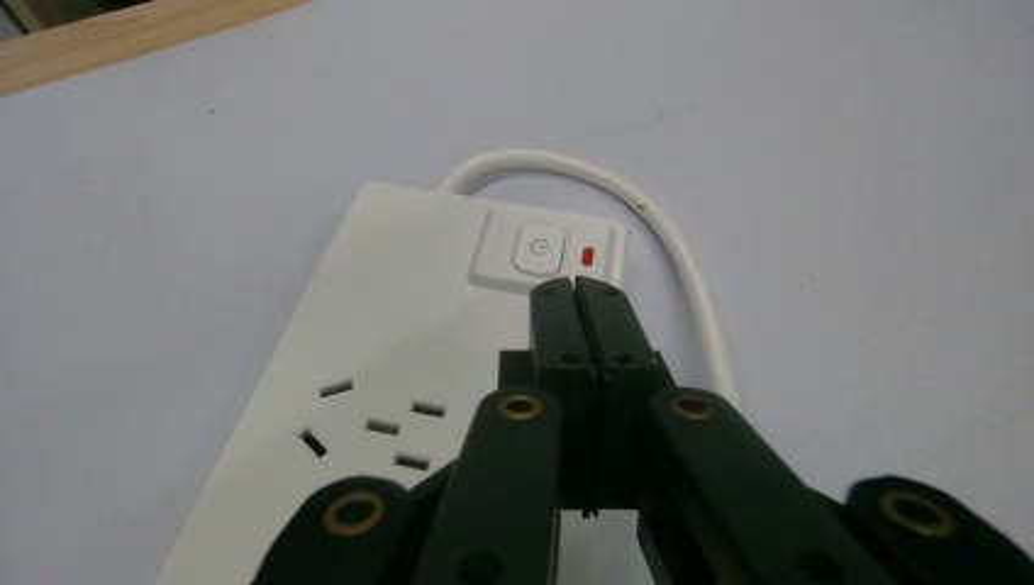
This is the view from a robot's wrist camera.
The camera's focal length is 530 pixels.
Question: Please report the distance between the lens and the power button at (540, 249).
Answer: 15.1 cm.

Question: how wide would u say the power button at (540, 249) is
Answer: 1.3 cm.

